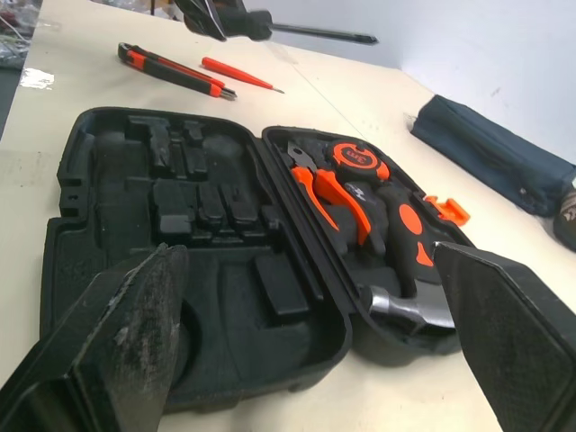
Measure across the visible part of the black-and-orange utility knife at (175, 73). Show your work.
Actual size ≈ 15.1 cm
Edge pixels: (118, 50), (234, 98)
Size in pixels = √((234 - 118)² + (98 - 50)²) = 126 px
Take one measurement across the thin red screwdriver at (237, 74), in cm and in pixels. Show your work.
Actual size ≈ 12.3 cm
Edge pixels: (201, 60), (282, 92)
Size in pixels = √((282 - 201)² + (92 - 60)²) = 87 px
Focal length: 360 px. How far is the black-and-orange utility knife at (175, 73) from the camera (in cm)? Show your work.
Depth = focal length · actual size / size in pixels = 360 · 15.1 / 126 = 43.1 cm
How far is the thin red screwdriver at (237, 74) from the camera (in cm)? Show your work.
Depth = focal length · actual size / size in pixels = 360 · 12.3 / 87 = 50.9 cm
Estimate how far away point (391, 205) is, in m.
0.307
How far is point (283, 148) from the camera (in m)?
0.355
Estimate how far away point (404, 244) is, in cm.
26.4
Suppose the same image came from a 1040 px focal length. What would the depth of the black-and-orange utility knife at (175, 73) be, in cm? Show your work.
Depth = focal length · actual size / size in pixels = 1040 · 15.1 / 126 = 124.6 cm
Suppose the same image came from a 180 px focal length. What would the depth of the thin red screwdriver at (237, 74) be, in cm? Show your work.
Depth = focal length · actual size / size in pixels = 180 · 12.3 / 87 = 25.4 cm
